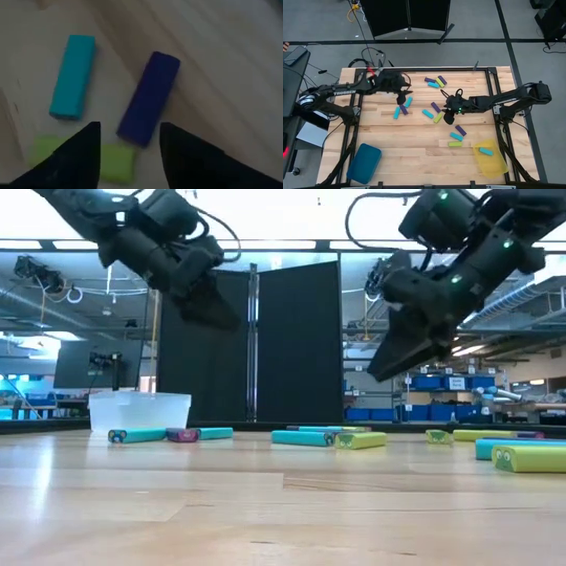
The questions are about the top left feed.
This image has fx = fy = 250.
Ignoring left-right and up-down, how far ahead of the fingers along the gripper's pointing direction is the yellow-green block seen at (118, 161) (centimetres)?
Measured along the approach axis, the fingertips are short of the yellow-green block seen at (118, 161) by 4.8 cm.
